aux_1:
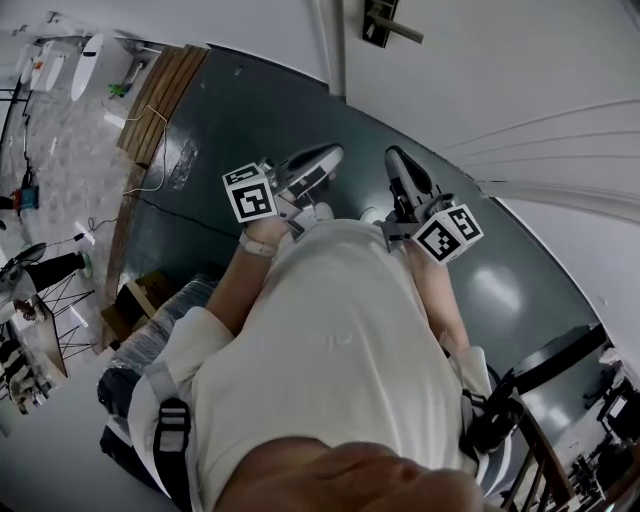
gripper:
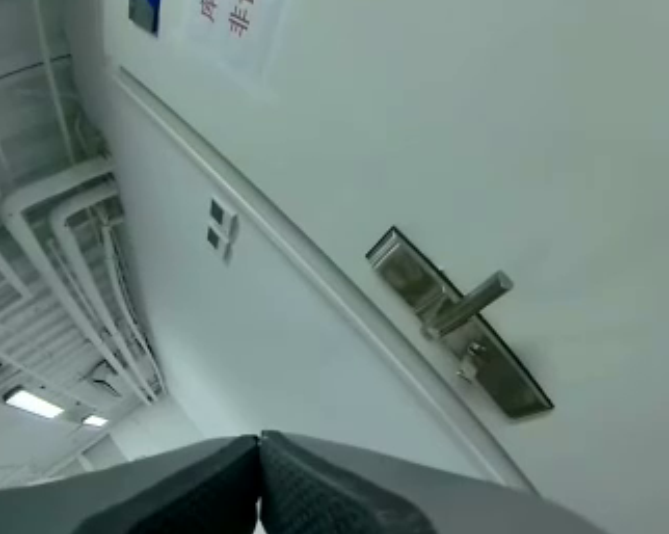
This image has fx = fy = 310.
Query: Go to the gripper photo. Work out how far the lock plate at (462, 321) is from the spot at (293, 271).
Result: 30.0 centimetres
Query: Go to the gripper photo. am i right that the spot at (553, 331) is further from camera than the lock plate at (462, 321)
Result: no
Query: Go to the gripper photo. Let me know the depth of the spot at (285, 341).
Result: 71.1 centimetres
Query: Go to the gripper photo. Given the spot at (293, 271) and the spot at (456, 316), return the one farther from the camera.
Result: the spot at (293, 271)
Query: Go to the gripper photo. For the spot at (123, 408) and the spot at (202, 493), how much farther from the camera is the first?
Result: 260.6 centimetres
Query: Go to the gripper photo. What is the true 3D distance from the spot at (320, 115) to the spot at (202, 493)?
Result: 41.5 centimetres
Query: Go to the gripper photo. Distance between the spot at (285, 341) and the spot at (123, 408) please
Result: 318.3 centimetres
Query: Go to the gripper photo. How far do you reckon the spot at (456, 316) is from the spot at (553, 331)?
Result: 11.9 centimetres
